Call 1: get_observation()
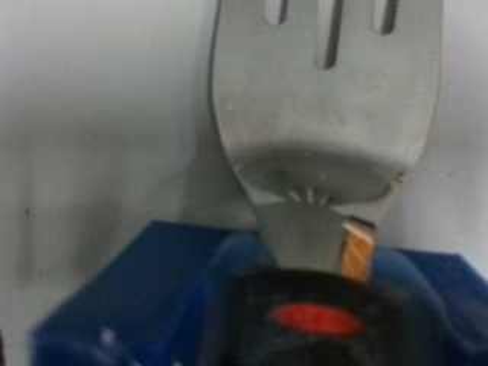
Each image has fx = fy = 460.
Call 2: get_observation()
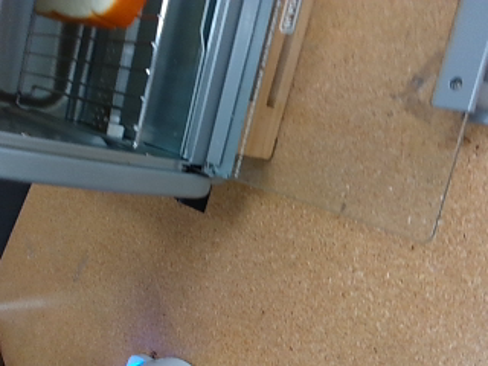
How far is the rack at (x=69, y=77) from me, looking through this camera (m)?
0.483 meters.
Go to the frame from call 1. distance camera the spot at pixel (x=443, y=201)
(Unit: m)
0.117 meters.
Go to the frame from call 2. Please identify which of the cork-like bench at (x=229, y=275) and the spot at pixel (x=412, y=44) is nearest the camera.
The spot at pixel (x=412, y=44).
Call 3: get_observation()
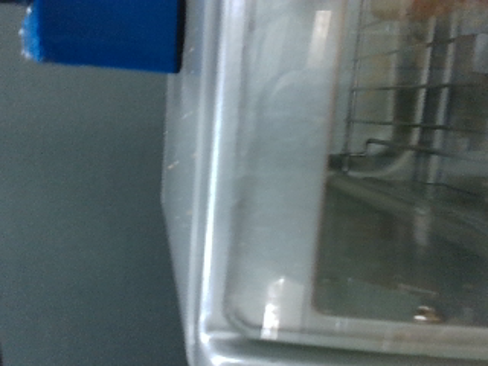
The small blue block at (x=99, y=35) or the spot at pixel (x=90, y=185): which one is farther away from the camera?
The spot at pixel (x=90, y=185).
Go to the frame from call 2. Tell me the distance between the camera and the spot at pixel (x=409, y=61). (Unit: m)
0.330 meters.
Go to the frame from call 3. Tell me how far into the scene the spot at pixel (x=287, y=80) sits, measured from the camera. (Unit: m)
0.089 meters.
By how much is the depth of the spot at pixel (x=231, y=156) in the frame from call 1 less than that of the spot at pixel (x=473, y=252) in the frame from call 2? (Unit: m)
0.191 meters.
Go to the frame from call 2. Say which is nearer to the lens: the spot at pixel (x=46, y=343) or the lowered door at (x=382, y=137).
The lowered door at (x=382, y=137).
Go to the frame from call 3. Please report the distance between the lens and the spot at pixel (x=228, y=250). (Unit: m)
0.096 meters.
